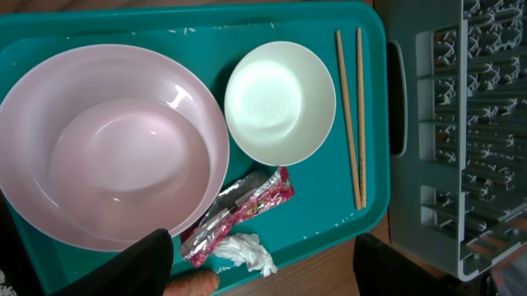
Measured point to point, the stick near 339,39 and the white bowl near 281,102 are 4.1 inches apart.
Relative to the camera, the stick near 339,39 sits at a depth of 12.5 inches.
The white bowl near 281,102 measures 4.5 inches across.
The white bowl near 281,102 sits 12.0 inches from the camera.
